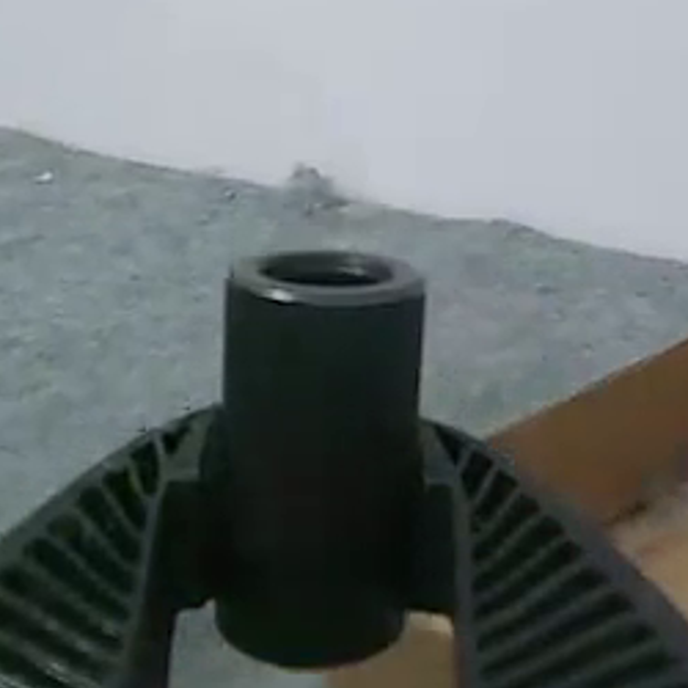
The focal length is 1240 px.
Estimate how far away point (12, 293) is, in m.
0.499
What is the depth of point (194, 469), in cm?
11.4
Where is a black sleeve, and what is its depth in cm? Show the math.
Pixel: (326, 370)
Edge pixels: (315, 667), (321, 249)
Size in pixels = √((321 − 315)² + (667 − 249)²) = 418 px
Physical size ≈ 3.9 cm
Distance = focal length × physical size / size in pixels = 1240 × 3.9 / 418 = 11.6 cm
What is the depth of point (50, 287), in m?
0.506
